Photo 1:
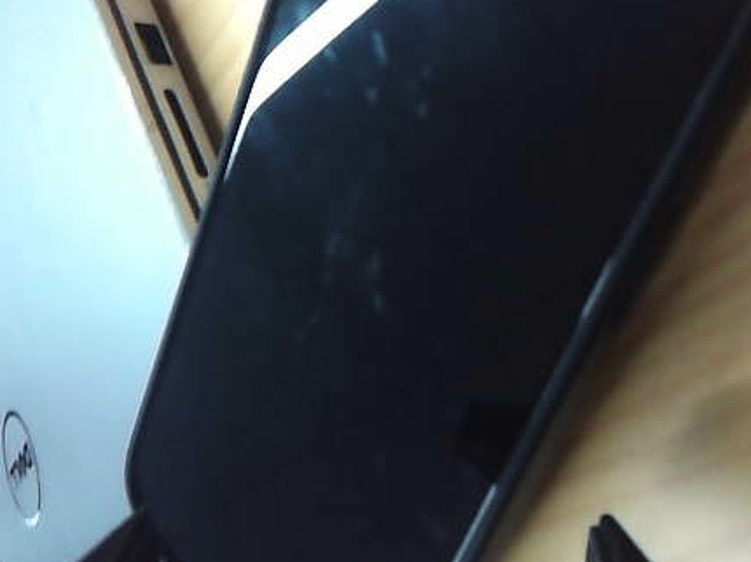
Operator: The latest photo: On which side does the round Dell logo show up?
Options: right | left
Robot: left
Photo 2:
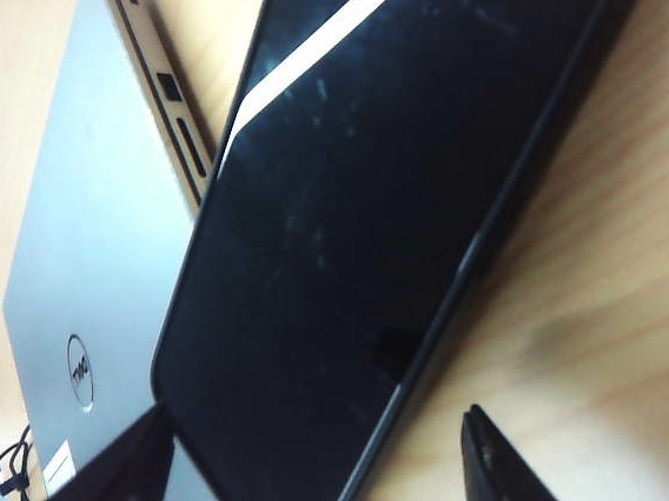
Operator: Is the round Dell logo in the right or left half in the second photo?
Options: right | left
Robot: left
